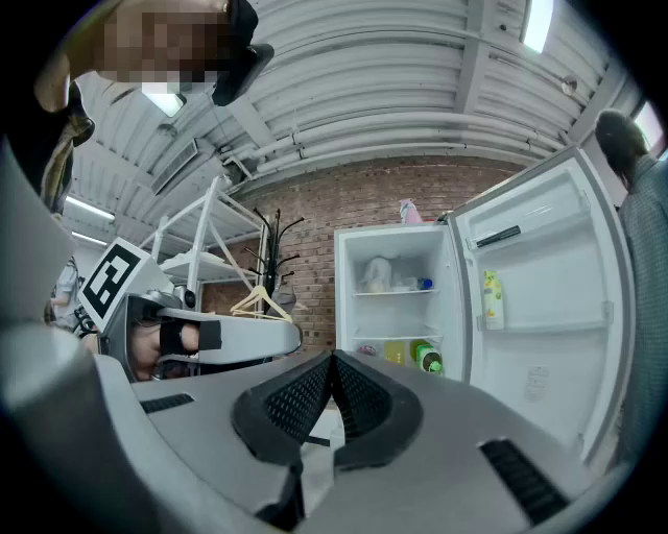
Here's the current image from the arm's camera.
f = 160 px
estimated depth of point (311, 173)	1.54 m
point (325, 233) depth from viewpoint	1.31 m
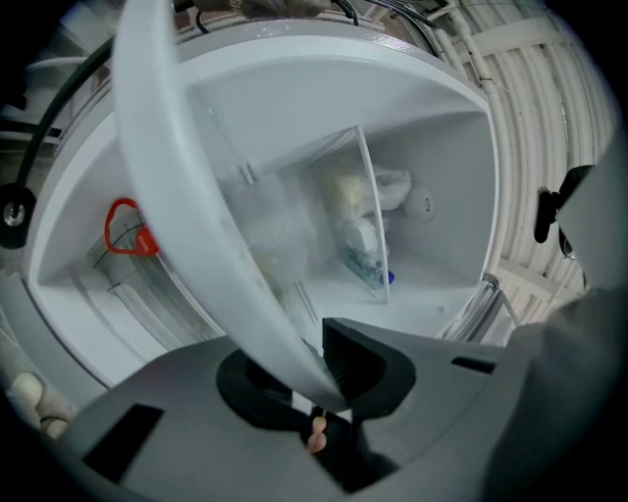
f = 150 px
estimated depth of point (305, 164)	0.44 m
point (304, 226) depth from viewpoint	0.52 m
